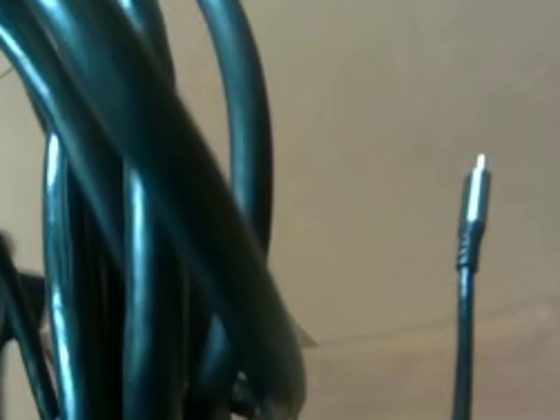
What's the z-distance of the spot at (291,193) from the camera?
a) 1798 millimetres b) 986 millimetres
b
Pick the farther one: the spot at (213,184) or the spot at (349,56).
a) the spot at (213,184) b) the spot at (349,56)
b
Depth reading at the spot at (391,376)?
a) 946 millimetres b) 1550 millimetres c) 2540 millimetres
a
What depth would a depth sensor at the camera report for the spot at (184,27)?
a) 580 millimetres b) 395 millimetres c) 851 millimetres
c
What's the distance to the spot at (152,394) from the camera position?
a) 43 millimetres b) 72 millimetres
b
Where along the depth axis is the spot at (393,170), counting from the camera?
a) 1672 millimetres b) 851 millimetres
b
